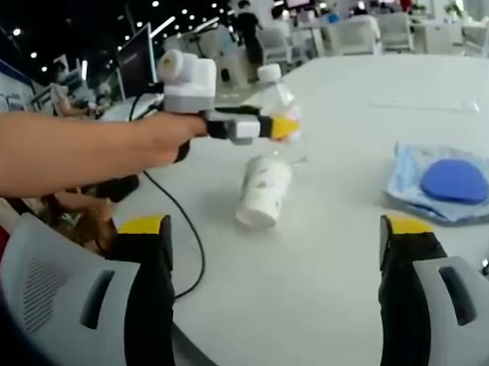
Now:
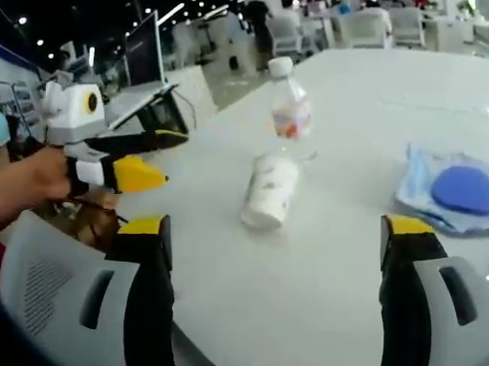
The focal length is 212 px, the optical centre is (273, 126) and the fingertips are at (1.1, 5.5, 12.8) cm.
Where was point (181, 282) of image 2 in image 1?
[182, 286]
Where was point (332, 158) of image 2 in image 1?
[322, 160]
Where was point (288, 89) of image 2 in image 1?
[276, 94]
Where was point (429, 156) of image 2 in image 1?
[418, 152]
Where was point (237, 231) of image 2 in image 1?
[233, 232]
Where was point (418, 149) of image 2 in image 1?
[406, 146]
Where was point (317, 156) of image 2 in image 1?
[307, 159]
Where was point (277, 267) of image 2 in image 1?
[273, 264]
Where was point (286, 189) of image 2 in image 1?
[278, 189]
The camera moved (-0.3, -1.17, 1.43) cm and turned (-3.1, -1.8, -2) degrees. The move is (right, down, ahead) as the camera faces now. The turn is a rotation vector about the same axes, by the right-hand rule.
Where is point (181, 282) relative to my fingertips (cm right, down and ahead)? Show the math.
Same point in image 1: (182, 286)
Lens distortion: too large to triangulate
Depth ≈ 19.4 cm
Right of the camera ≈ -11.6 cm
Down from the camera ≈ 19.9 cm
From the fingertips = (right, down, depth) - fingertips = (-11.6, 19.9, 19.4) - (1.1, 5.5, 12.8) = (-12.7, 14.4, 6.6) cm
Between the fingers? no
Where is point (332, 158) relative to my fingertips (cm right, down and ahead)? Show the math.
Same point in image 1: (322, 160)
Lens distortion: small
Corrected for the turn = (322, 160) rotated by (3.1, 1.8, 2) degrees = (328, 150)
Disparity in y = 150 - 158 = -8 px, too small to triangulate
Depth ≈ 34.6 cm
Right of the camera ≈ 9.9 cm
Down from the camera ≈ 5.5 cm
From the fingertips = (right, down, depth) - fingertips = (9.9, 5.5, 34.6) - (1.1, 5.5, 12.8) = (8.8, 0.0, 21.8) cm
Between the fingers? no
